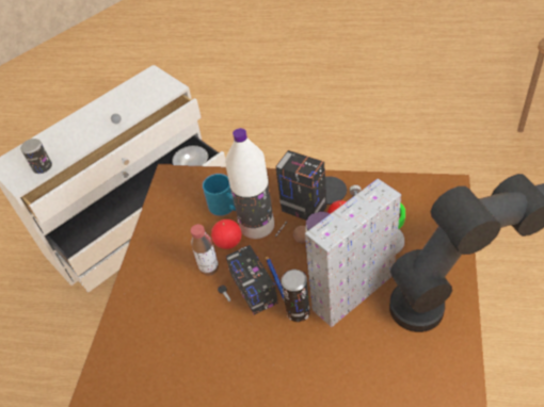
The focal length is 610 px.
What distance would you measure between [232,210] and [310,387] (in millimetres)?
527

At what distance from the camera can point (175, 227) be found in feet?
5.110

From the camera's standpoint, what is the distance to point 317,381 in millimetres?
1239

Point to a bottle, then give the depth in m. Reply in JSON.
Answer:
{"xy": [204, 250], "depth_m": 1.374}

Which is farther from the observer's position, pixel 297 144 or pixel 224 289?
pixel 297 144

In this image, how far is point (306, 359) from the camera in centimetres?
127.5

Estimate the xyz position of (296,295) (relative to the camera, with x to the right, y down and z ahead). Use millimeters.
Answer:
(49, 191, 1252)

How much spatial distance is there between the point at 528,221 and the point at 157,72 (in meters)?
1.695

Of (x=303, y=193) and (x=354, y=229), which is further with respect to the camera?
(x=303, y=193)

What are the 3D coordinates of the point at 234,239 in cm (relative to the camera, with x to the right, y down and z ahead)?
(-9.1, 8.6, 145.3)

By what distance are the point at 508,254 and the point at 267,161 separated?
1.129 metres

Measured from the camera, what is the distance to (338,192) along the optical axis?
1.575 meters

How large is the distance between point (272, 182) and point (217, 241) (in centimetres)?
26.3

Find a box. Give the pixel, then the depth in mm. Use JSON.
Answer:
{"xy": [352, 250], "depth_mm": 1184}

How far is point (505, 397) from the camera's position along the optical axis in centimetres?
200.4

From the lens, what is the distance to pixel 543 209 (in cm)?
120.4

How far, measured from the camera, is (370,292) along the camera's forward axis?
136.0 cm

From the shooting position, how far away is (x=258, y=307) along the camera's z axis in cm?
134.7

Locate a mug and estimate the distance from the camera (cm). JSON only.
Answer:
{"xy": [219, 200], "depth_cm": 152.5}
